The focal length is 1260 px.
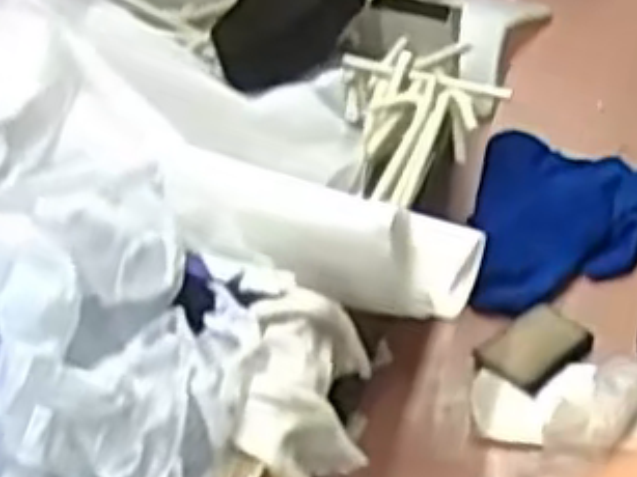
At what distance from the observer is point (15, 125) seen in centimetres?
60.2

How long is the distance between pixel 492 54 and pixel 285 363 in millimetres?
353

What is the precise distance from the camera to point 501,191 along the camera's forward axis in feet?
2.520

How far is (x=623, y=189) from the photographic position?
77.4 centimetres

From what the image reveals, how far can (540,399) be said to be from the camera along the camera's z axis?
2.267ft

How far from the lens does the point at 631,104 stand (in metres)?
0.855

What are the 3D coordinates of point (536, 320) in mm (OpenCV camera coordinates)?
(126, 48, 727)

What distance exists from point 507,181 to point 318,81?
14.7 centimetres

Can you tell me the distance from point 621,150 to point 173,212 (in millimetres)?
348

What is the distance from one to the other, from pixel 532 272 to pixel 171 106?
22.3 cm

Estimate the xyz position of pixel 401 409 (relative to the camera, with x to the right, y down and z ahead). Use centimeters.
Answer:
(4.7, 9.5, 71.2)

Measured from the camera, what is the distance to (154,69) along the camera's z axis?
2.291ft

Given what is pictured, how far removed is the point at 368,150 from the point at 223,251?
14.1cm

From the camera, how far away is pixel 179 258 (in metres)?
0.575

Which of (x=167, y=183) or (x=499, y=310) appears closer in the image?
(x=167, y=183)

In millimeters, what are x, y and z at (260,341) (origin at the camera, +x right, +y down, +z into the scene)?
(-23, 44, 564)

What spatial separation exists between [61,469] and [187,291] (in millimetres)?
99

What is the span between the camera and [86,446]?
0.526m

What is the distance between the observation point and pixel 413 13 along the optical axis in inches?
31.20
